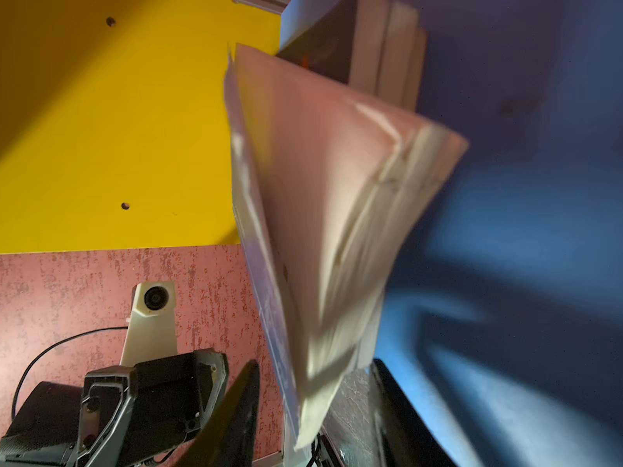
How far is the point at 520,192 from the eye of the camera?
0.07 metres

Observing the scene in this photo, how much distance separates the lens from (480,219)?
0.07 m

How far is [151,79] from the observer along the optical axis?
0.675 feet

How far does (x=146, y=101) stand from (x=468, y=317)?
25.4 cm

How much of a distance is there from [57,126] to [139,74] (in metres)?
0.07

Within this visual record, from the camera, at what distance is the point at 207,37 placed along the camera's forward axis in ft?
0.70

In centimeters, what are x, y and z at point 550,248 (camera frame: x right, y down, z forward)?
(5.5, 0.3, 6.1)

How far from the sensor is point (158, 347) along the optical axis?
255 millimetres

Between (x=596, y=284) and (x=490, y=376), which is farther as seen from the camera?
(x=490, y=376)

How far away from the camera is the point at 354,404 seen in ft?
1.31

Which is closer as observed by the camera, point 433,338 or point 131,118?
point 433,338

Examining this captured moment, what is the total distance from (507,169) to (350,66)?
0.05 meters

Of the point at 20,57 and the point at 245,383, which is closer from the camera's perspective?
the point at 245,383

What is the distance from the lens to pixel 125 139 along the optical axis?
20.9 centimetres

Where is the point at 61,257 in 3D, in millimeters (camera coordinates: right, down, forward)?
(-440, 39, 457)

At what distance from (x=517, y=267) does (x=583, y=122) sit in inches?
1.29

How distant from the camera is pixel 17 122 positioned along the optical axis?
0.18 metres

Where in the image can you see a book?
(324, 202)
